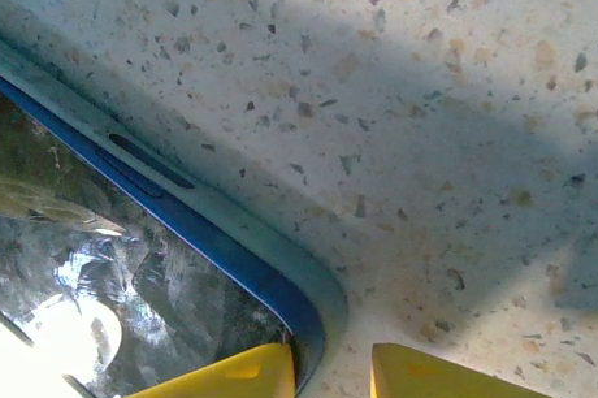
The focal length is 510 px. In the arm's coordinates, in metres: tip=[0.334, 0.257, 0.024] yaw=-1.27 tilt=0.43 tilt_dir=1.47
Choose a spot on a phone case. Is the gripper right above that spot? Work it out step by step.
Phone case: at (319, 294)
Where the gripper would land: (350, 338)
Error right in the picture ≈ -0.005 m
Error up in the picture ≈ 0.010 m
Picture right, in the arm's axes = (cos(yaw), sin(yaw)) = (cos(-1.27), sin(-1.27)) = (0.296, -0.955)
Picture up, in the arm's axes = (-sin(yaw), cos(yaw)) = (0.955, 0.296)
Move = error right × picture right + error up × picture up = -0.005 × (0.296, -0.955) + 0.010 × (0.955, 0.296) = (0.008, 0.008) m
New position = tip + move = (0.334, 0.257) + (0.008, 0.008) = (0.342, 0.265) m
Length of the move = √(0.008² + 0.008²) = 0.011 m
Lined up (within 0.02 m)? 0.011 < 0.02, so yes
